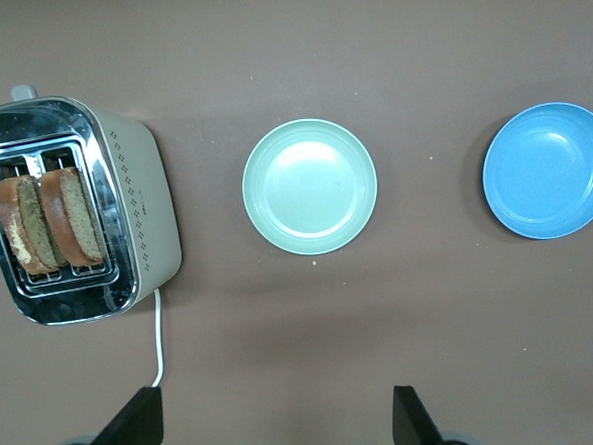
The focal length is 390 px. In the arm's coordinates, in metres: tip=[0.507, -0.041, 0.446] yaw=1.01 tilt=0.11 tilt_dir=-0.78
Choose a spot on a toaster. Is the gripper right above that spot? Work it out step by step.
Toaster: pixel (34, 135)
Where the gripper would land: (303, 230)
Offset right in the image ≈ -0.278 m
Offset up in the image ≈ 0.134 m
Image right, in the arm's axes = (cos(yaw), sin(yaw)) = (cos(1.01), sin(1.01)) = (0.532, 0.847)
Image up, in the arm's axes = (-sin(yaw), cos(yaw)) = (-0.847, 0.532)
Move = offset right × image right + offset up × image up = -0.278 × (0.532, 0.847) + 0.134 × (-0.847, 0.532) = (-0.261, -0.164) m
Goal = tip + move = (0.507, -0.041) + (-0.261, -0.164) = (0.246, -0.205) m
Length of the move = √((-0.261)² + (-0.164)²) = 0.308 m
Lined up (within 0.02 m)? 0.308 ≥ 0.02, so no
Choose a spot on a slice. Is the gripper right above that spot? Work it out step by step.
Slice: pixel (62, 191)
Where the gripper would land: (303, 230)
Offset right in the image ≈ -0.231 m
Offset up in the image ≈ 0.077 m
Image right, in the arm's axes = (cos(yaw), sin(yaw)) = (cos(1.01), sin(1.01)) = (0.532, 0.847)
Image up, in the arm's axes = (-sin(yaw), cos(yaw)) = (-0.847, 0.532)
Move = offset right × image right + offset up × image up = -0.231 × (0.532, 0.847) + 0.077 × (-0.847, 0.532) = (-0.188, -0.155) m
Goal = tip + move = (0.507, -0.041) + (-0.188, -0.155) = (0.319, -0.196) m
Length of the move = √((-0.188)² + (-0.155)²) = 0.244 m
Lined up (within 0.02 m)? 0.244 ≥ 0.02, so no
